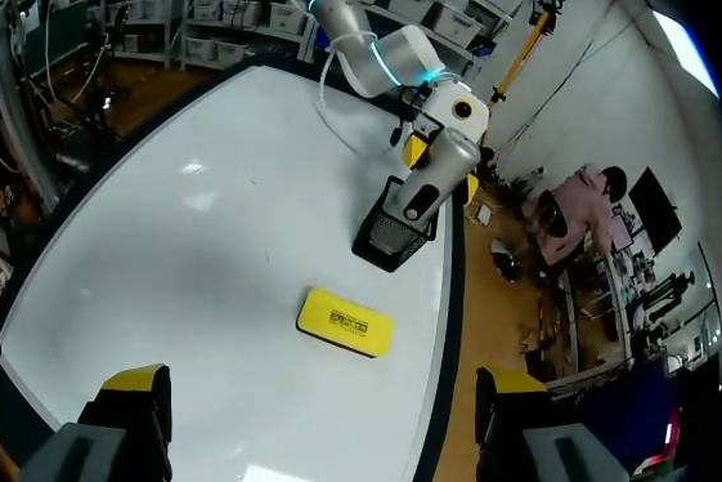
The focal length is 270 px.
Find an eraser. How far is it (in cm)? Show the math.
Position in the image: (345, 322)
Endpoints: (337, 345), (355, 303)
Size in pixels = sqrt((355 - 337)^2 + (345 - 303)^2) = 46 px
Physical size: about 5.3 cm
Depth = focal length * physical size / size in pixels = 270 * 5.3 / 46 = 31.1 cm
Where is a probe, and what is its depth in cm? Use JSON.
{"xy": [426, 190], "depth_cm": 26.2}
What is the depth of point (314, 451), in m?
0.237
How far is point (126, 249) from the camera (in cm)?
28.7
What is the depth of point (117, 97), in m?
1.510
